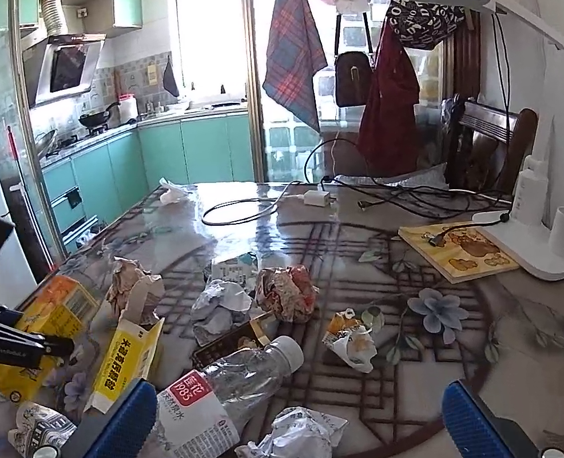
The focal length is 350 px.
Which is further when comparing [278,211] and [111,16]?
[111,16]

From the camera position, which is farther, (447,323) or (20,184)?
(20,184)

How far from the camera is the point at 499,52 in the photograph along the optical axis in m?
0.722

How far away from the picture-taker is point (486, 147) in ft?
2.715

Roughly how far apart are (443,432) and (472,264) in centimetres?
27.1

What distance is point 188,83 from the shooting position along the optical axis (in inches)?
122.02

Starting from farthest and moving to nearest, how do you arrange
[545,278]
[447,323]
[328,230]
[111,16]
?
[111,16], [328,230], [545,278], [447,323]

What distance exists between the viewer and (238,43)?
2871 millimetres

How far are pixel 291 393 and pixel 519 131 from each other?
72.0cm

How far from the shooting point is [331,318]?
0.368 meters

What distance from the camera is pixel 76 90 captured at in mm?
2515

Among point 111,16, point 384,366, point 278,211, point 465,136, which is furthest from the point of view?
point 111,16

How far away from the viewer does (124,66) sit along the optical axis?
3.091m

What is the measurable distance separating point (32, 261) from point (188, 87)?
2142mm

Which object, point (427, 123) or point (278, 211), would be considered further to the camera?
point (427, 123)

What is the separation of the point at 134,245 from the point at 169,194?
0.640 feet

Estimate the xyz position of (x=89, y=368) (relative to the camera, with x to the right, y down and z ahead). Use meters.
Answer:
(-0.210, 0.141, 0.316)

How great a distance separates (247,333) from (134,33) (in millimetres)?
3662

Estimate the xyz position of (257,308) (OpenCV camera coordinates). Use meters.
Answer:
(-0.026, 0.080, 0.350)

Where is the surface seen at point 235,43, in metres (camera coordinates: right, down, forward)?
(-0.427, -1.702, 2.876)

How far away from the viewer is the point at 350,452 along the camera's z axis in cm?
21.9

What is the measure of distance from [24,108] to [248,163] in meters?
1.776

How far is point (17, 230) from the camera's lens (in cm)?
164.6
